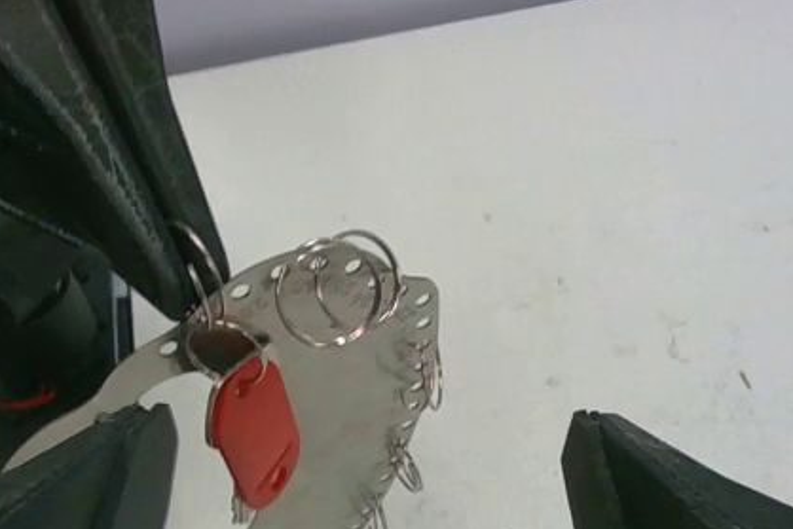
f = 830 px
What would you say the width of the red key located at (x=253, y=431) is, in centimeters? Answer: approx. 1.9 centimeters
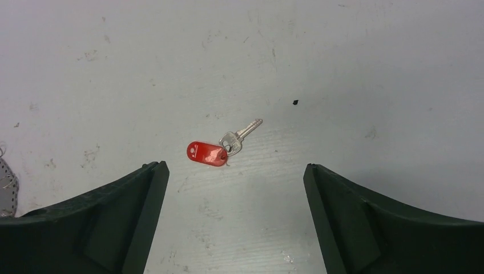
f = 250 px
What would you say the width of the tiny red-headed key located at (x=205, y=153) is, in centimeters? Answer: approx. 2.1 centimeters
